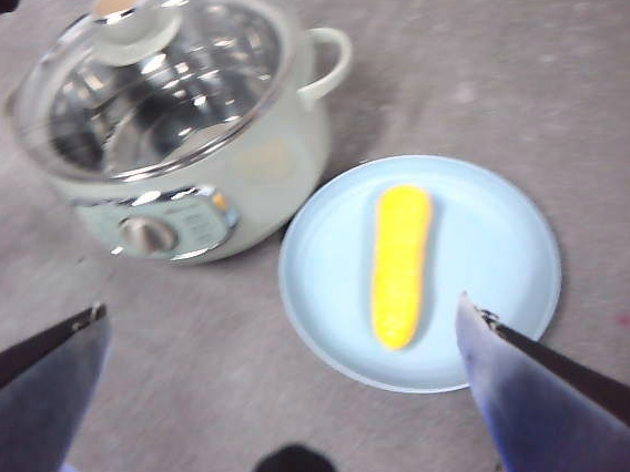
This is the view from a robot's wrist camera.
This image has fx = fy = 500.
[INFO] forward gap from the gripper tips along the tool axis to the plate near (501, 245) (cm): 23.8
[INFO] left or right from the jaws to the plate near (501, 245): right
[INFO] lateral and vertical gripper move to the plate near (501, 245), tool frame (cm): 16.6 right; 8.5 down
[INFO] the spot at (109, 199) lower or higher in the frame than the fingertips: higher
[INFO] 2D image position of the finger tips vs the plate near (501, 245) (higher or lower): lower
